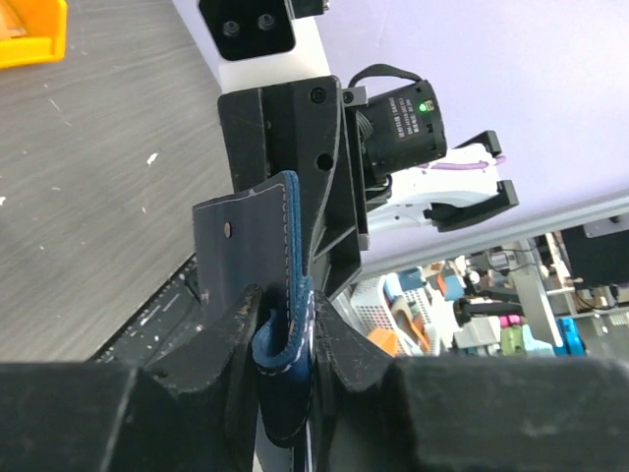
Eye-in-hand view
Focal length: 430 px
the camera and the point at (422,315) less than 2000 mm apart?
Yes.

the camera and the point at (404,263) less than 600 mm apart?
No.

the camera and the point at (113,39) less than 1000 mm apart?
Yes.

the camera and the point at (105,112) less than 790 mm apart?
Yes.

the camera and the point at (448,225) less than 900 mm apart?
Yes.

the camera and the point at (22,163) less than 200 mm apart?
No.

